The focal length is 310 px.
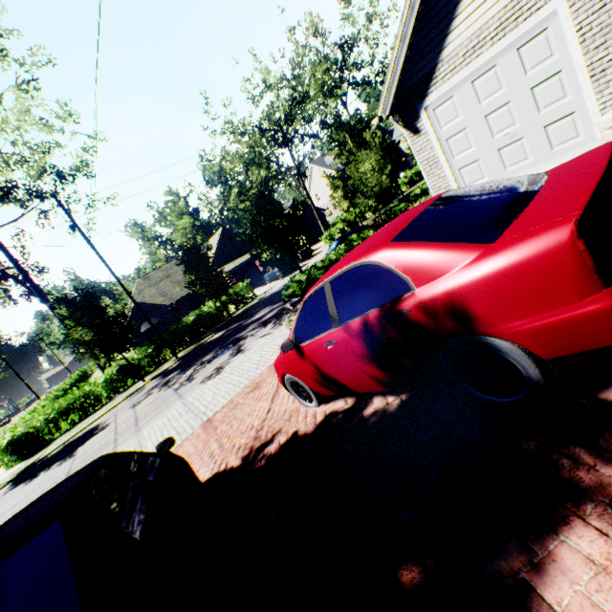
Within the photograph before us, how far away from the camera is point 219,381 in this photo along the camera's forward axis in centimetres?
1134

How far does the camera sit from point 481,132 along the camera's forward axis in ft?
27.3

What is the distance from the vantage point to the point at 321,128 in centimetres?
2784

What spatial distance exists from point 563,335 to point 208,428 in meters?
7.93

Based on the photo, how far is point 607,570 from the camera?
130 centimetres

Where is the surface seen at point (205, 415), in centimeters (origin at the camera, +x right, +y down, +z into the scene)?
(-306, 332, 927)

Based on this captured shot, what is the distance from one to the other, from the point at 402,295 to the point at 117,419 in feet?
56.0

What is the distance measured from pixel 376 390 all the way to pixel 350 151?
17754mm

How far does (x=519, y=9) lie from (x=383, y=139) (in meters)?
11.1

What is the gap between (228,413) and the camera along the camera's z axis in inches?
312

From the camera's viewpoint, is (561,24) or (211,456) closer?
(211,456)

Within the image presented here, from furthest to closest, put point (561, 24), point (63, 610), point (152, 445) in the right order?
point (152, 445), point (561, 24), point (63, 610)

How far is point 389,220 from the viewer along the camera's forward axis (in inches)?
523

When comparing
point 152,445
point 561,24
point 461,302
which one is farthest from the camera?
point 152,445

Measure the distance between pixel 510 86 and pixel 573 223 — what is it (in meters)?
8.40

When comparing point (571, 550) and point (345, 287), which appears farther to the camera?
point (345, 287)

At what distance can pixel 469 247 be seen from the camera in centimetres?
202

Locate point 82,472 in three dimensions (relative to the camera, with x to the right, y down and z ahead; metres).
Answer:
(-1.71, 1.28, 2.34)

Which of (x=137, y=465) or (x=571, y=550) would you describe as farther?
(x=137, y=465)

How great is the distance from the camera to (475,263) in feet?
6.43

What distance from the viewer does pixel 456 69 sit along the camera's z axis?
7.89m

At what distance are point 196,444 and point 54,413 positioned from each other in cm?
1776

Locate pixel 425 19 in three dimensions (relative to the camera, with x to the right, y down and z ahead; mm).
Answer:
(3023, -7272, 7770)
